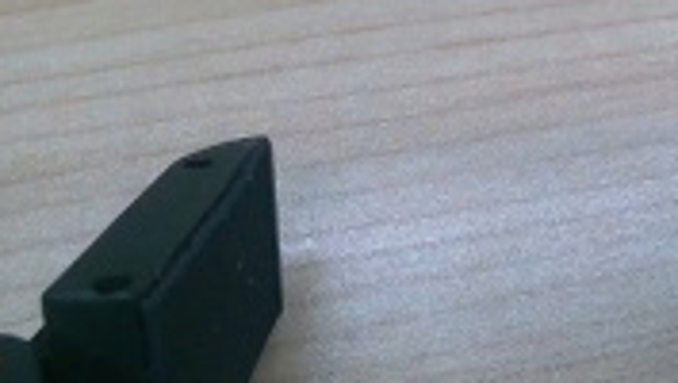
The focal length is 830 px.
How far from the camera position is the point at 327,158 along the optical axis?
12.1cm

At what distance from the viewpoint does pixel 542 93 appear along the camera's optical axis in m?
0.122

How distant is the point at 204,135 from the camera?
124mm

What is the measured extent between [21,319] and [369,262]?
0.148 ft

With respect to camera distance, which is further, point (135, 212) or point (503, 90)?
point (503, 90)

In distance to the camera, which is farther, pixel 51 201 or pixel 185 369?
pixel 51 201

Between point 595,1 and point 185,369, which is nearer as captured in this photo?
point 185,369

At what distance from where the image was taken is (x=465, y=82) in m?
0.124

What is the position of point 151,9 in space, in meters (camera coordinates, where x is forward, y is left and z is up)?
(0.136, 0.029, 0.029)

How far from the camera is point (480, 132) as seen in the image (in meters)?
0.120

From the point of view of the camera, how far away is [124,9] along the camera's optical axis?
13.6cm

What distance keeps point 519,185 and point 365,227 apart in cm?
2.2

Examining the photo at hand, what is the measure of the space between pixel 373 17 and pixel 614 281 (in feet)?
0.182

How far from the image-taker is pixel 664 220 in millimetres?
111

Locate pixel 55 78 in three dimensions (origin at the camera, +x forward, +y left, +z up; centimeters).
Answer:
(13.1, 4.2, 1.7)

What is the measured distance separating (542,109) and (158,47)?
0.059 metres

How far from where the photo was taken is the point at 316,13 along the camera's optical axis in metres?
0.132

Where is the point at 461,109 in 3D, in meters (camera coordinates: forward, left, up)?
(0.122, -0.018, 0.012)

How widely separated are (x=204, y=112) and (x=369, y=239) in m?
0.032

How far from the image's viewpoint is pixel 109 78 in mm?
130
